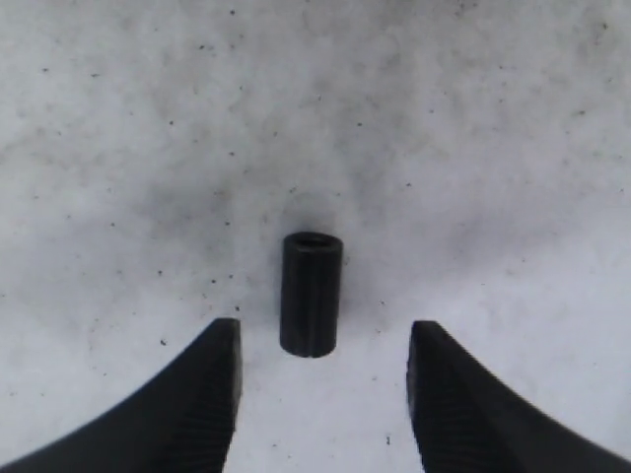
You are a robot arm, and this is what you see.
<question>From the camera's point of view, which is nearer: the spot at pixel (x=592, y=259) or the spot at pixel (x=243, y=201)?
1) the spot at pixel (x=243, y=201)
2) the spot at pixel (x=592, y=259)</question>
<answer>1) the spot at pixel (x=243, y=201)</answer>
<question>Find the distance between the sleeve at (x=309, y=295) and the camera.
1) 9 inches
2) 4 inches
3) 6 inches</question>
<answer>3) 6 inches</answer>
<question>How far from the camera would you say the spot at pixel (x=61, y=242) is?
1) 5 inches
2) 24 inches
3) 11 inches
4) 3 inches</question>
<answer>1) 5 inches</answer>
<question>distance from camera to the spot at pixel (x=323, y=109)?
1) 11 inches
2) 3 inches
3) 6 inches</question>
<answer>3) 6 inches</answer>
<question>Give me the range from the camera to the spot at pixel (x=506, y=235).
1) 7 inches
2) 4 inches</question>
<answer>1) 7 inches</answer>
